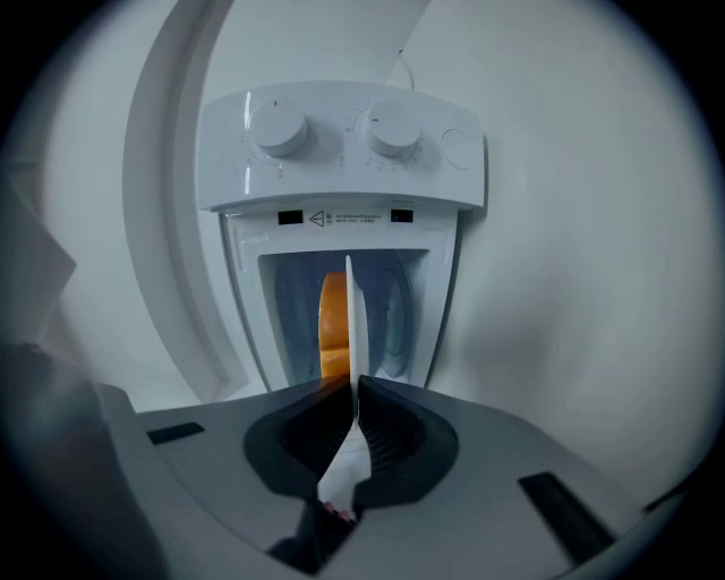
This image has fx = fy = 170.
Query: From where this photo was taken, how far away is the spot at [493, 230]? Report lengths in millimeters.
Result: The depth is 144 millimeters.
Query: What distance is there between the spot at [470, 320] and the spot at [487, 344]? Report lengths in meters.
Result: Estimated: 0.037 meters.
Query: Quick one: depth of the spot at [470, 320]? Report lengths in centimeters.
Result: Approximately 18.5 centimeters.
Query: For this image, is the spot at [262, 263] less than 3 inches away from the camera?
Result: No.
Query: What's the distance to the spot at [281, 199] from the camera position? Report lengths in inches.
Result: That's 4.4 inches.
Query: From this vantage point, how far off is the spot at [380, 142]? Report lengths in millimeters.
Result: 91 millimeters.
